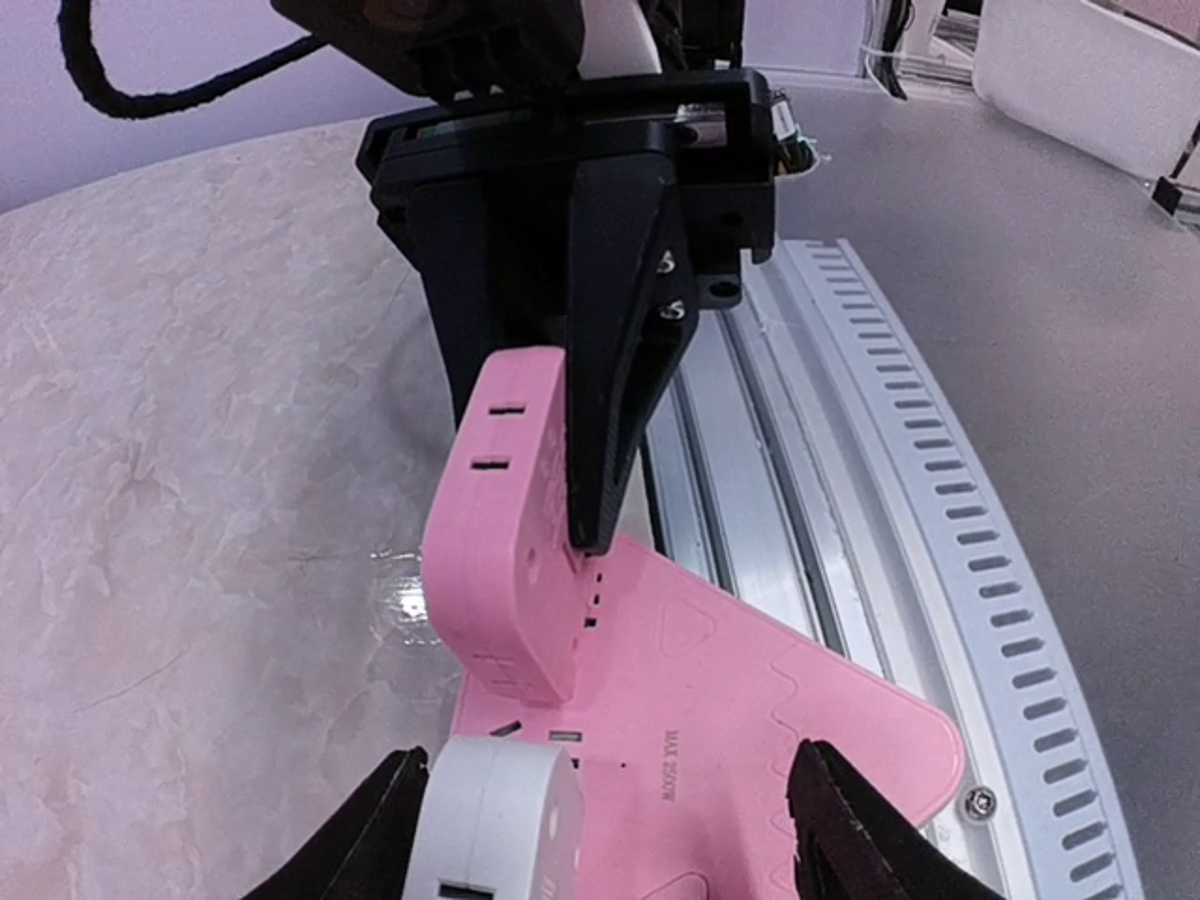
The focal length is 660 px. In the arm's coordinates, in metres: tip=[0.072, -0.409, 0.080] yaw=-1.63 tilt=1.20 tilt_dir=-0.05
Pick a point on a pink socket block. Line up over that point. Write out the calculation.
Pink socket block: at (685, 698)
Going straight down, the gripper lands at: (613, 820)
Offset right in the picture ≈ 0.016 m
Offset up in the picture ≈ 0.026 m
Picture right, in the arm's axes = (cos(yaw), sin(yaw)) = (cos(-1.63), sin(-1.63)) = (-0.059, -0.998)
Picture up, in the arm's axes = (-sin(yaw), cos(yaw)) = (0.998, -0.059)
Move = offset right * picture right + offset up * picture up = 0.016 * (-0.059, -0.998) + 0.026 * (0.998, -0.059) = (0.025, -0.018) m
New position = tip + move = (0.072, -0.409) + (0.025, -0.018) = (0.097, -0.427) m
Length of the move = sqrt(0.025^2 + (-0.018)^2) = 0.031 m
Lined up to begin with (within 0.02 m)? 0.031 >= 0.02, so no
